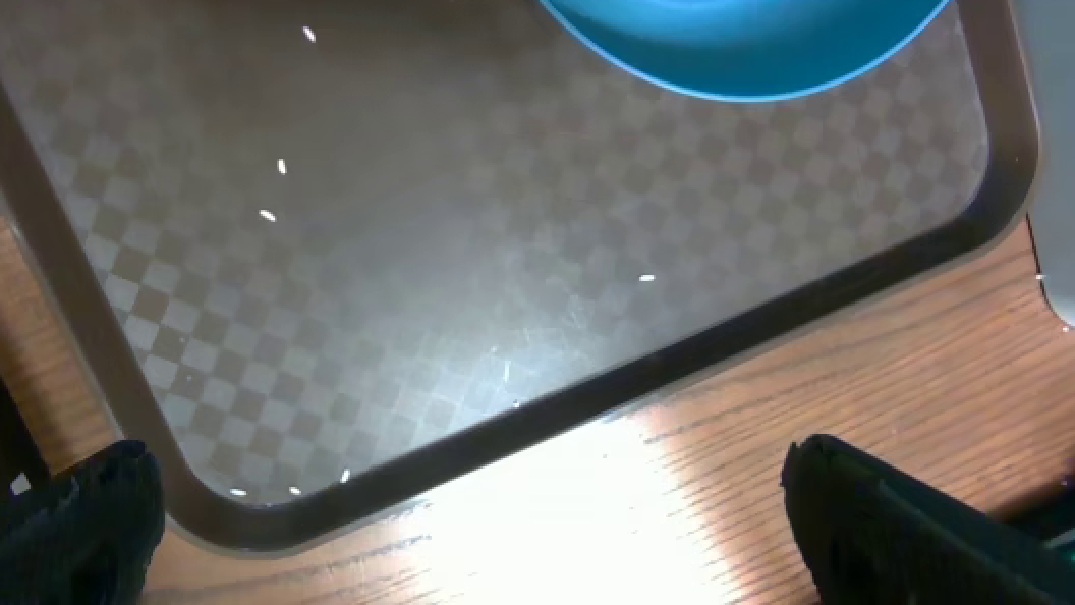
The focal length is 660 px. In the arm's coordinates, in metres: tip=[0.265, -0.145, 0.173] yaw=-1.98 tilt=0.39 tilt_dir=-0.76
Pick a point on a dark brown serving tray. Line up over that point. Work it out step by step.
Dark brown serving tray: at (398, 239)
Going straight down, the gripper lands at: (405, 282)
Offset right in the image ≈ -0.003 m
Offset up in the image ≈ 0.019 m
Image right, in the arm's axes = (cos(yaw), sin(yaw)) = (cos(-1.98), sin(-1.98)) = (-0.398, -0.917)
Image up, in the arm's axes = (-sin(yaw), cos(yaw)) = (0.917, -0.398)
Move = offset right * image right + offset up * image up = -0.003 * (-0.398, -0.917) + 0.019 * (0.917, -0.398) = (0.019, -0.005) m
New position = tip + move = (0.265, -0.145) + (0.019, -0.005) = (0.284, -0.150) m
Length of the move = sqrt(0.019^2 + (-0.005)^2) = 0.01965 m
Already lined up (within 0.02 m)? 0.01965 < 0.02, so yes
